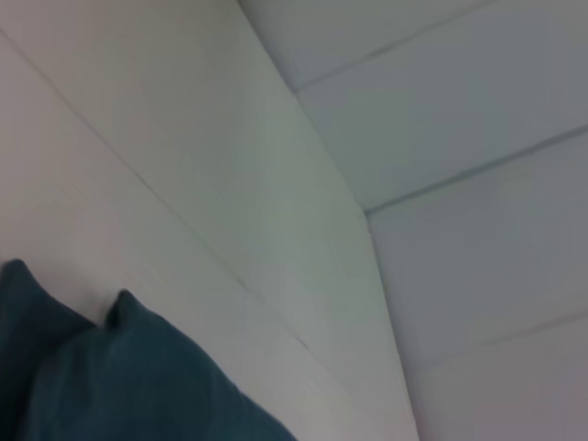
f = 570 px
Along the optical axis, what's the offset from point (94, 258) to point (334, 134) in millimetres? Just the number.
813
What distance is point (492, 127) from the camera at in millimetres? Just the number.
1161
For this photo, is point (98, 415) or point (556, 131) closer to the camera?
point (98, 415)
